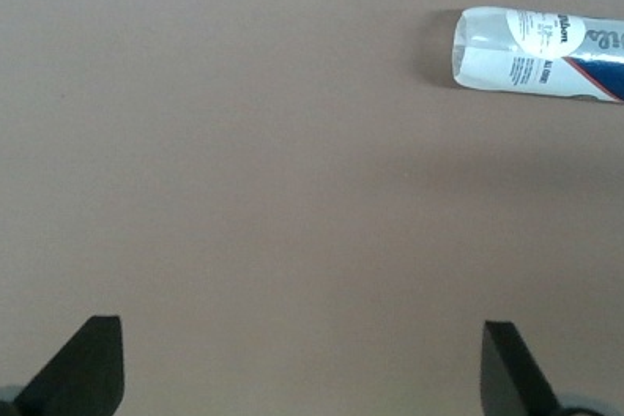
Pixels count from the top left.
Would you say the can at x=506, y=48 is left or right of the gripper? right
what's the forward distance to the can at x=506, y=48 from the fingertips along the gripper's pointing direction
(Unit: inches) about 14.6 inches
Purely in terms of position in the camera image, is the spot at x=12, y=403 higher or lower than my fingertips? lower
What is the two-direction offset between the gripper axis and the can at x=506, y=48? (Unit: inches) 6.0 inches right, then 3.8 inches up
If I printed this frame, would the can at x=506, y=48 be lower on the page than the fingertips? no
